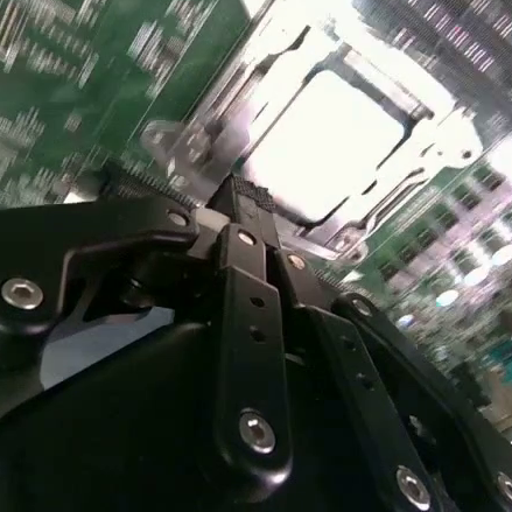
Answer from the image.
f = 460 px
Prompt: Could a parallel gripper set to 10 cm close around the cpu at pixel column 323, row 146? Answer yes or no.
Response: yes

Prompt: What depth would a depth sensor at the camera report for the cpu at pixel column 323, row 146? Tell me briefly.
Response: Measured from the camera, the cpu at pixel column 323, row 146 is 15.5 cm away.

